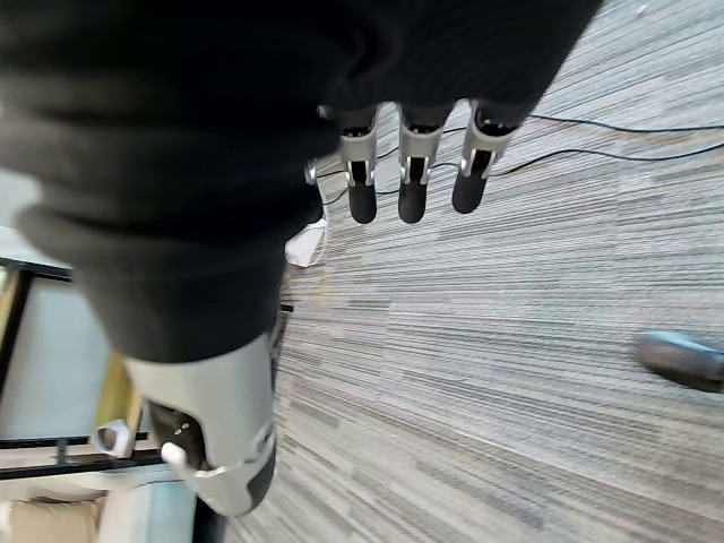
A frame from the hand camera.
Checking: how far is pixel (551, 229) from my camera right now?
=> Maybe 699mm.
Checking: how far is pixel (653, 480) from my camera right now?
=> Maybe 505mm.
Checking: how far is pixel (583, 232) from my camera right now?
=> Maybe 654mm.
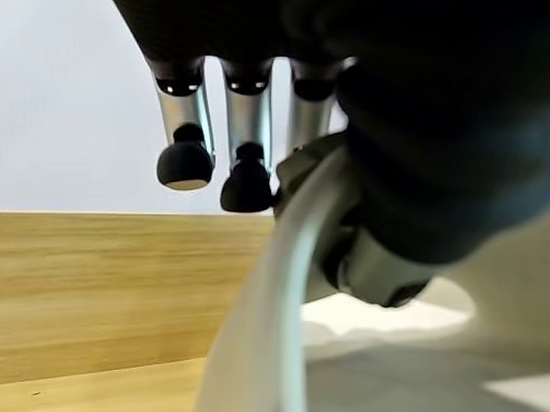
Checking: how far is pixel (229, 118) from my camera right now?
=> Maybe 152mm.
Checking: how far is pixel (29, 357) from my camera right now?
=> Maybe 136mm.
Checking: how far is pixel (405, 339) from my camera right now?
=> Maybe 142mm.
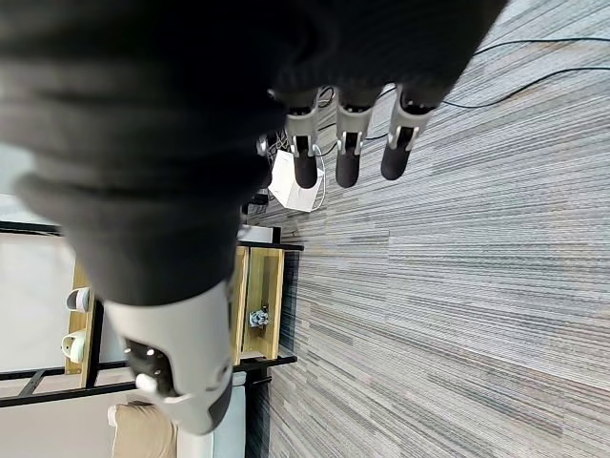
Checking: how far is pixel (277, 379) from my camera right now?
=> Maybe 1516mm.
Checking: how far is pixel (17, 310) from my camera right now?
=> Maybe 1141mm.
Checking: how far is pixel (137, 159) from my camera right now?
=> Maybe 46mm.
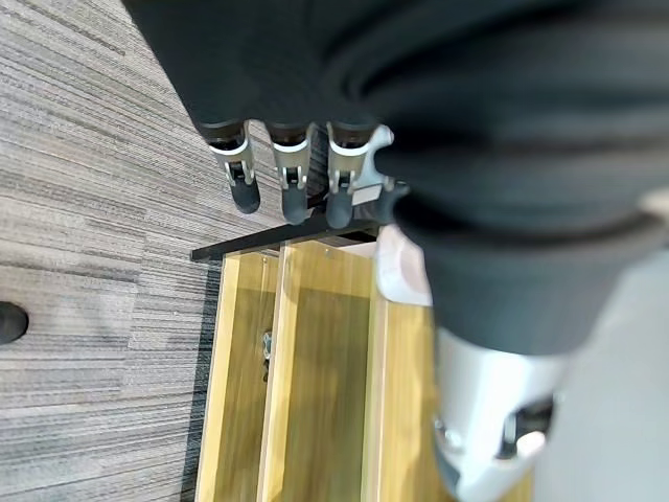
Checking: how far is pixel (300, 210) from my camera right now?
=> Maybe 175mm.
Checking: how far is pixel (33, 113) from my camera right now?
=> Maybe 511mm.
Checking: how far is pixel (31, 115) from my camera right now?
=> Maybe 510mm.
